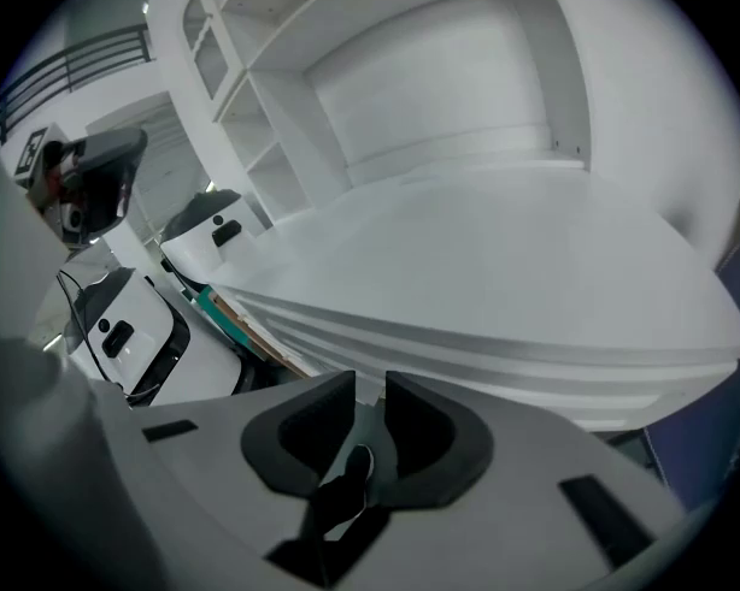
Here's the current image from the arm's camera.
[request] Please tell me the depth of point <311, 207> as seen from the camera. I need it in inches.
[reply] 22.1
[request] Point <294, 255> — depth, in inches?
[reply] 11.3
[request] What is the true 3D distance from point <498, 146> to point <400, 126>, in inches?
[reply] 11.8
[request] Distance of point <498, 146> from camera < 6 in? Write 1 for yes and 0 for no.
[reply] 0
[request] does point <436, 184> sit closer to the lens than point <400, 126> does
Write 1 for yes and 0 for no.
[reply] 1
